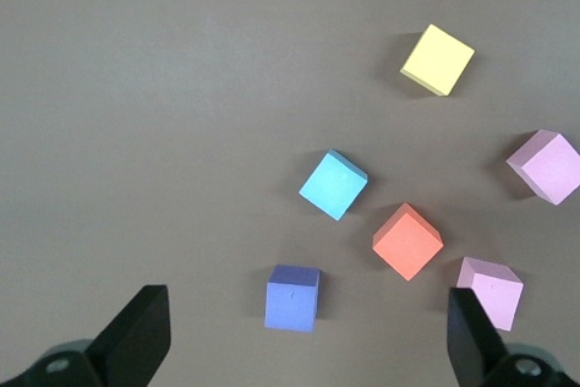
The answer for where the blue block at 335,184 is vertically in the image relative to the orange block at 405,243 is up.
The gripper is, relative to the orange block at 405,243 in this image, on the left.
